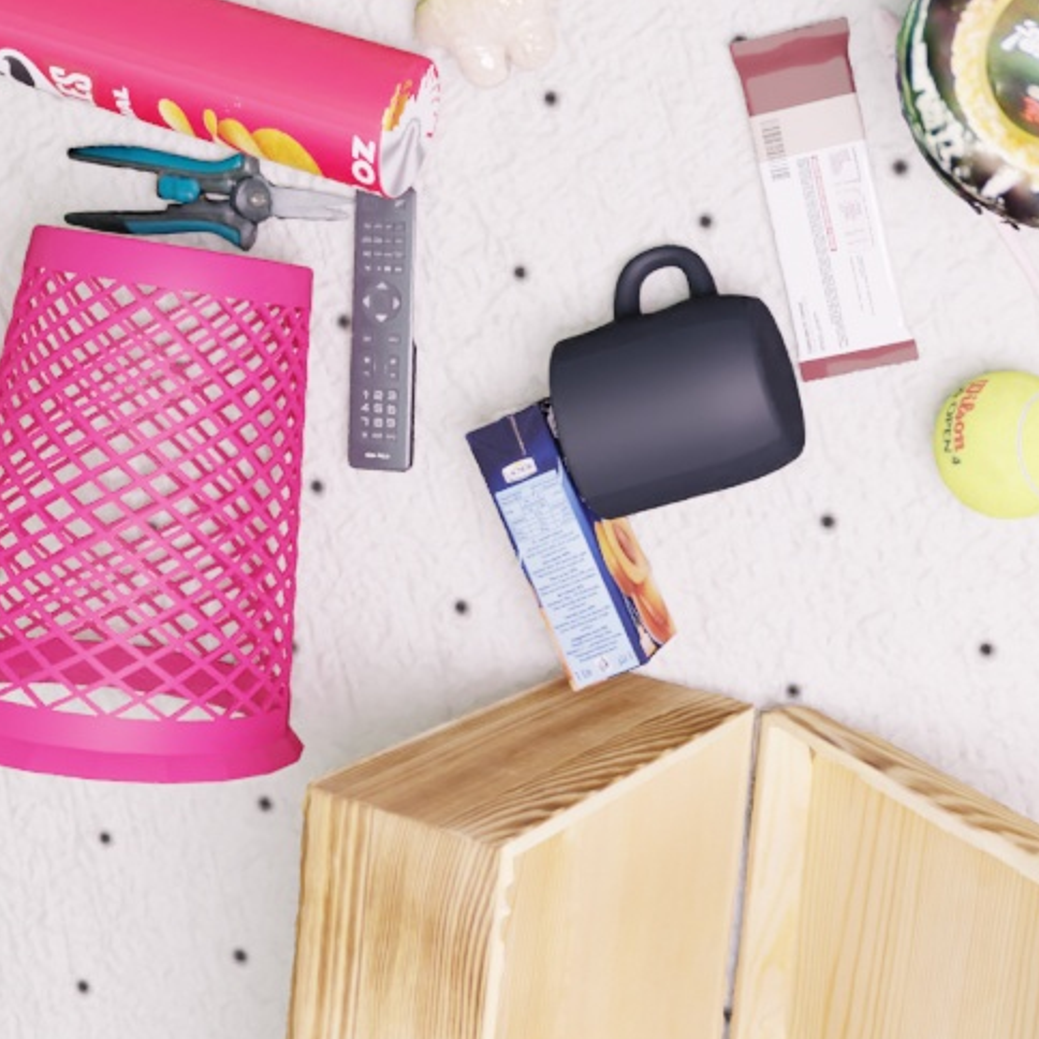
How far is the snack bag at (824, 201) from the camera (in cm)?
89.0
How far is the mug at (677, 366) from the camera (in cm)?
88.6
